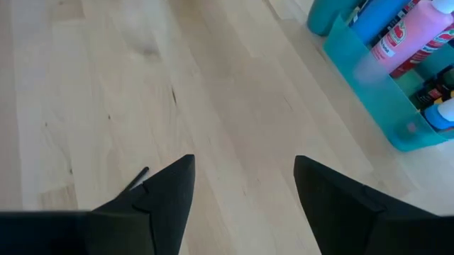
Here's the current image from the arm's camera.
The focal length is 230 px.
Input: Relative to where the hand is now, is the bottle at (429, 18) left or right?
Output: right
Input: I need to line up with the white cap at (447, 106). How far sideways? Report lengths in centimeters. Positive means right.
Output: 27.0
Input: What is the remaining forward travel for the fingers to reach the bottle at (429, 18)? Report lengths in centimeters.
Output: 23.1
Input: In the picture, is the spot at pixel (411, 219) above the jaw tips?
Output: no
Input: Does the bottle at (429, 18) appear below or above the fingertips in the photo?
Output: above
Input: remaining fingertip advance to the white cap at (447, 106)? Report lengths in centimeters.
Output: 18.5
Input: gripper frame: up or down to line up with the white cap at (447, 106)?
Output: down
